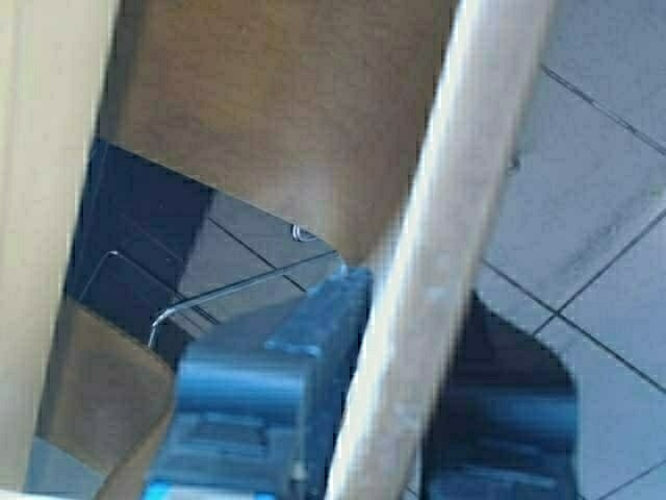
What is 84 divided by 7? It is 12.
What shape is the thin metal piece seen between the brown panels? It is a slender rod with a rounded bend at one end.
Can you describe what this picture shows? It is a slightly blurry, tilted view past a pale bar and dark gripper fingers, with brown panels, a thin bent metal rod and a grey tiled floor beyond.
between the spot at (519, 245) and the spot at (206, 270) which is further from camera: the spot at (206, 270)
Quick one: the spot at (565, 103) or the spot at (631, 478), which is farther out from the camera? The spot at (631, 478) is further.
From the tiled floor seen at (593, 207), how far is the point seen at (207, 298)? Roughly 26 in in a straight line.
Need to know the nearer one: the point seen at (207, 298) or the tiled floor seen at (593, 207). Should be the tiled floor.
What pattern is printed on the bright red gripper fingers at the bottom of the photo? The gripper fingers are not bright red; they are dark blue-black, with no printed pattern visible.
